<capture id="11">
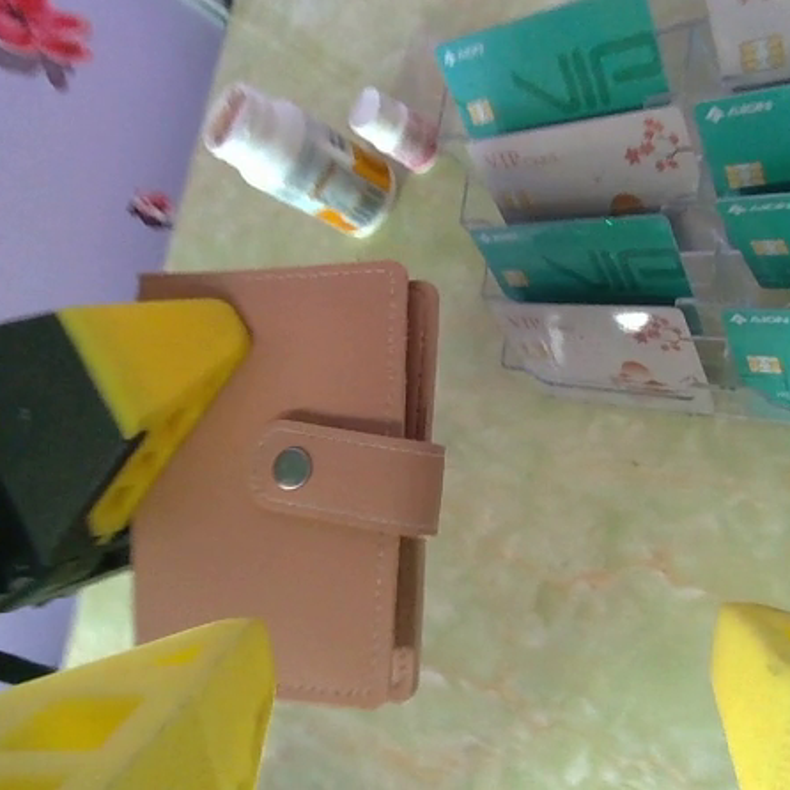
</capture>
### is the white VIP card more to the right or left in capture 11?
right

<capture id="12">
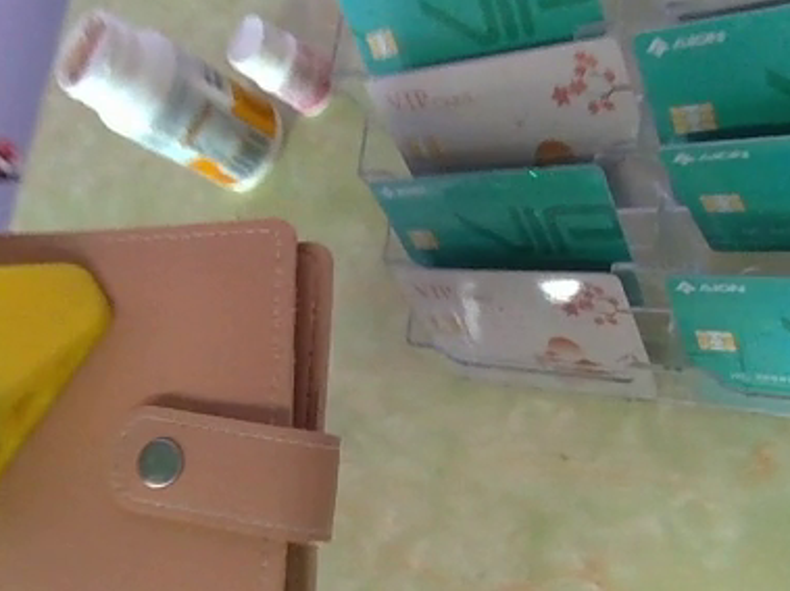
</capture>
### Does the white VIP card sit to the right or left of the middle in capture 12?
right

